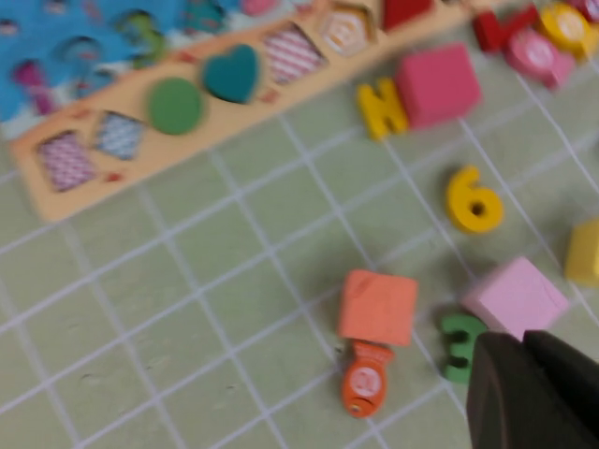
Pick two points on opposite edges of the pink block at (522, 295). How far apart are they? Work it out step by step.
Actual size ≈ 4.1 cm
Edges: (490, 328), (543, 275)
Size in pixels = √((543 - 490)² + (328 - 275)²) = 75 px
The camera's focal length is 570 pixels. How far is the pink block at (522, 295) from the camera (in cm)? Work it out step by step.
Depth = focal length × actual size / size in pixels = 570 × 4.1 / 75 = 31.2 cm
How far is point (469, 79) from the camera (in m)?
0.336
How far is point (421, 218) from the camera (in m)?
0.354
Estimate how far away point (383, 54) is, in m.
0.377
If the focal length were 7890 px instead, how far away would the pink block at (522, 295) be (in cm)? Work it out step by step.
Depth = focal length × actual size / size in pixels = 7890 × 4.1 / 75 = 431.3 cm
